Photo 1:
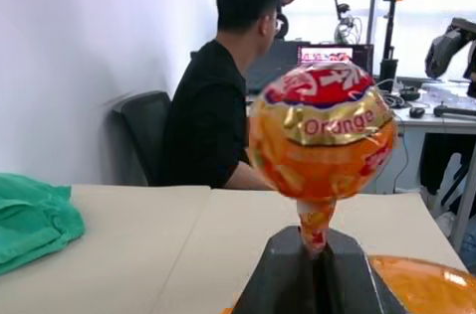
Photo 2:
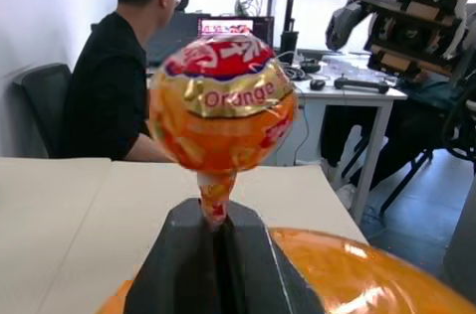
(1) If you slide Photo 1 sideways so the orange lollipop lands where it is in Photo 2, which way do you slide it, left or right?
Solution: Left
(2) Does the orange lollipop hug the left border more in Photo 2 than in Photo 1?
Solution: Yes
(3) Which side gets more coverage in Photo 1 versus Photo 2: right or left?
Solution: Left
